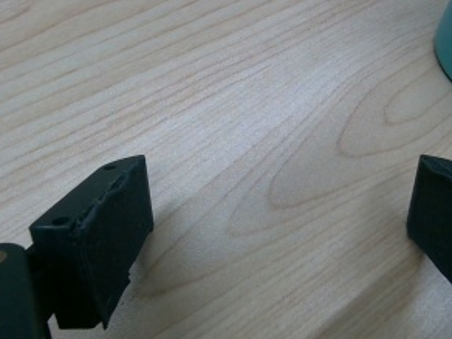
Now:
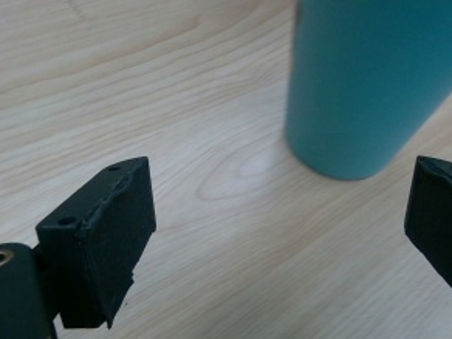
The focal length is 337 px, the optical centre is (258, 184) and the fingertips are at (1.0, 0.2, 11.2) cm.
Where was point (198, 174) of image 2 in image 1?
[333, 120]
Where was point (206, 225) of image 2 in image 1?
[358, 193]
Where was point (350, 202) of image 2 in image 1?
out of view
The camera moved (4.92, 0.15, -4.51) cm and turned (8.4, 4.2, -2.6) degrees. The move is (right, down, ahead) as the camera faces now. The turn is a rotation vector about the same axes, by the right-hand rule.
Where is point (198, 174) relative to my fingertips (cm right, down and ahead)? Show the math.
Same point in image 1: (333, 120)
Lens distortion: small
With the camera's turn undone = (333, 120) rotated by (-8.4, -4.2, 2.6) degrees = (308, 173)
Parallax in x = 308 - 198 = 110 px
Pixels from centre = 308 - 258 = 50 px
Depth = (focal length * move right - pixels from centre * move ahead) / parallax = (337 * 4.92 - 50 * (-4.51)) / 110 = (1658.04 - (-225.5)) / 110 = 1883.54 / 110 = 17.1 cm
Right of the camera = (x - centre x) * depth / focal length = (198 - 258) * 17.1 / 337 = -3.0 cm
Down from the camera = (y - centre y) * depth / focal length = (174 - 184) * 17.1 / 337 = -0.5 cm
Offset = (right, down, depth) - fingertips = (-3.0, -0.5, 17.1) - (1.0, 0.2, 11.2) = (-4.0, -0.7, 5.9) cm
Between the fingers? no
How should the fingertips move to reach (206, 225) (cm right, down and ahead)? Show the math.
Same point in image 1: (358, 193)
Lens distortion: small
With the camera's turn undone = (358, 193) rotated by (-8.4, -4.2, 2.6) degrees = (331, 246)
Parallax in x = 331 - 206 = 125 px
Pixels from centre = 331 - 258 = 73 px
Depth = (focal length * move right - pixels from centre * move ahead) / parallax = (337 * 4.92 - 73 * (-4.51)) / 125 = (1658.04 - (-329.23)) / 125 = 1987.27 / 125 = 15.9 cm
Right of the camera = (x - centre x) * depth / focal length = (206 - 258) * 15.9 / 337 = -2.5 cm
Down from the camera = (y - centre y) * depth / focal length = (225 - 184) * 15.9 / 337 = 1.9 cm
Offset = (right, down, depth) - fingertips = (-2.5, 1.9, 15.9) - (1.0, 0.2, 11.2) = (-3.5, 1.7, 4.7) cm
Between the fingers? no
